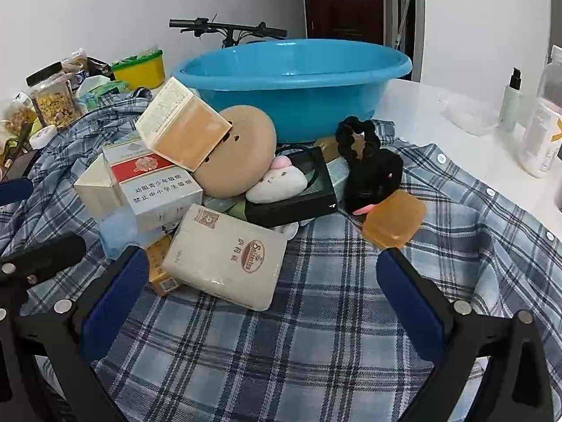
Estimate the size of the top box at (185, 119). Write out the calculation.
Real span ≈ 5.0 cm
Opposite edges: (157, 154), (202, 100)
Apparent span = √((202 − 157)² + (154 − 100)²) = 70 px
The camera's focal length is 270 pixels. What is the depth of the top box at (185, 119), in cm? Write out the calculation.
Depth = focal length × real span ÷ apparent span = 270 × 5.0 ÷ 70 = 19.3 cm
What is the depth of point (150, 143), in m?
0.179
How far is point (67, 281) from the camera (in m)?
0.195
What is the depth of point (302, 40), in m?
0.492
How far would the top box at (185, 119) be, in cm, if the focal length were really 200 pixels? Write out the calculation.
Depth = focal length × real span ÷ apparent span = 200 × 5.0 ÷ 70 = 14.3 cm
